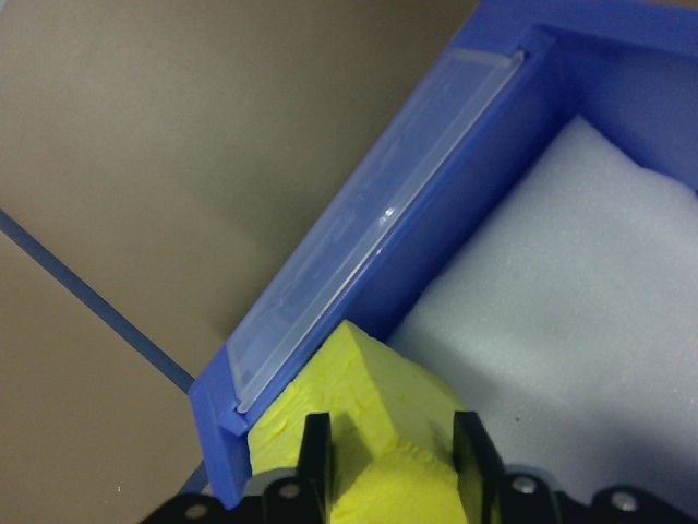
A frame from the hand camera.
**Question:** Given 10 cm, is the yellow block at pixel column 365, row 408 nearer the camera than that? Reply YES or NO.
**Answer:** NO.

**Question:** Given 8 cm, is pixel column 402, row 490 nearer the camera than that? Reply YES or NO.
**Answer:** NO.

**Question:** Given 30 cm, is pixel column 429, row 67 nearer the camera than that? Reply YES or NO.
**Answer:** YES.

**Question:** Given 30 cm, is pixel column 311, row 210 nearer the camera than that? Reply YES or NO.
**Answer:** YES.

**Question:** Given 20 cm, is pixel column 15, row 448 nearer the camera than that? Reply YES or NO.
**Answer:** NO.

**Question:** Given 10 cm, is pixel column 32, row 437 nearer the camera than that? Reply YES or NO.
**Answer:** NO.

